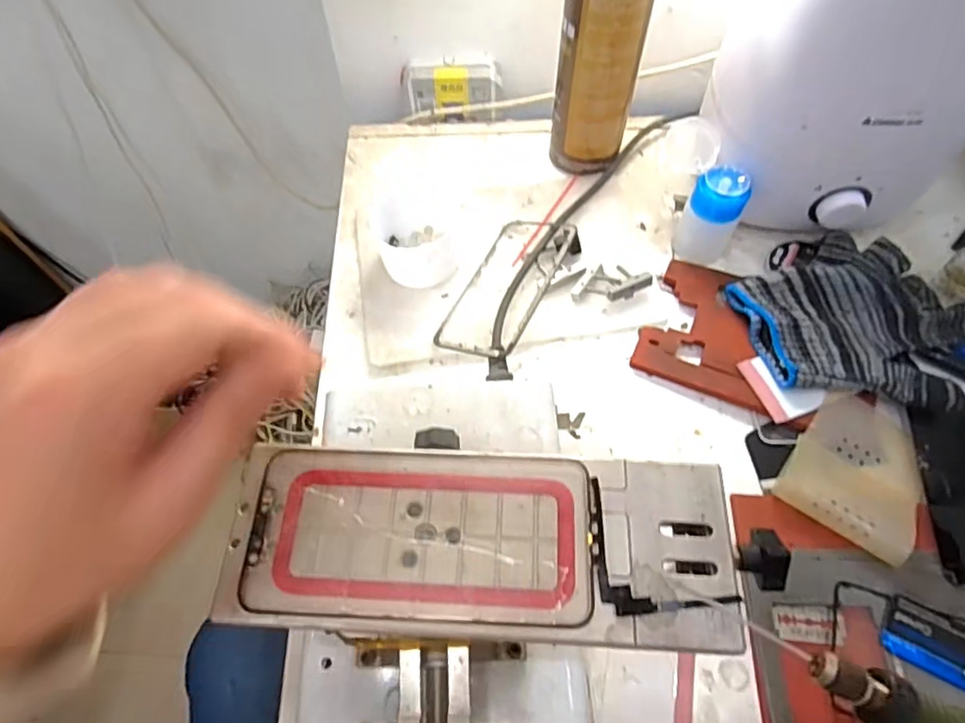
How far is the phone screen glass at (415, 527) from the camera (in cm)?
24.5
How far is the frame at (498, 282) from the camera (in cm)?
47.2
